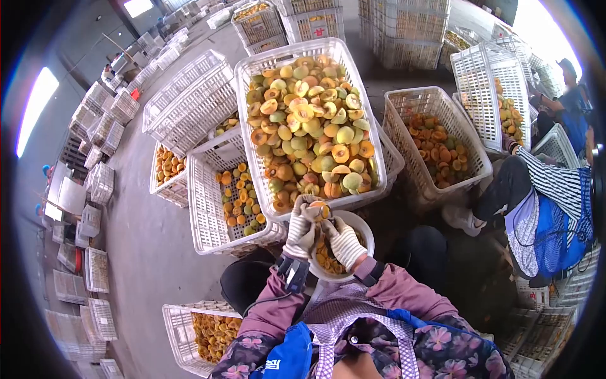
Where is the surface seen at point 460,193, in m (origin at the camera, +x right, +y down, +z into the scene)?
(0.684, -0.004, 0.694)

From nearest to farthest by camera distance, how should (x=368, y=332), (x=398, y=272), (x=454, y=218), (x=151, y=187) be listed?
(x=368, y=332), (x=398, y=272), (x=454, y=218), (x=151, y=187)

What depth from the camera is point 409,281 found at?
33.3 cm

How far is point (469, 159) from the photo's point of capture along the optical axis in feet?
2.210

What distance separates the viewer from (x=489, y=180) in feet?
2.032

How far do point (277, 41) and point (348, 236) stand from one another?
1651mm

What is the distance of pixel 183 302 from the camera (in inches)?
34.93

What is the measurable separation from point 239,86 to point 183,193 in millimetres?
826

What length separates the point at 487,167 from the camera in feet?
1.759

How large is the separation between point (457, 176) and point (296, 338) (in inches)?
35.50

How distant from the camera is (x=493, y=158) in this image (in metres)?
0.561

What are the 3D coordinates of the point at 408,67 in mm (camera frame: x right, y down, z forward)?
(770, -1006, 1147)

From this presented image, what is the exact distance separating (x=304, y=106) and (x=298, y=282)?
408 mm

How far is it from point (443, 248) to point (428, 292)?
0.648 ft

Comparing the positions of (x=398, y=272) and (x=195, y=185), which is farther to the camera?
(x=195, y=185)

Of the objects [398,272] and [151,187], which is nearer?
[398,272]

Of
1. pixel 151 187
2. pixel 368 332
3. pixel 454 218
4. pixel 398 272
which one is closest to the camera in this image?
pixel 368 332

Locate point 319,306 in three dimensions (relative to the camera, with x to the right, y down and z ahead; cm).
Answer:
(2.0, 30.0, 45.5)

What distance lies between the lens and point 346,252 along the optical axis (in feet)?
1.255

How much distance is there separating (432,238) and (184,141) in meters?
1.120

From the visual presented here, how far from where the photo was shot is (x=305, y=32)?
0.844 m

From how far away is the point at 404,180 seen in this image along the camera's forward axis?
879 mm

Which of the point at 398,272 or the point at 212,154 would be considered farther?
the point at 212,154
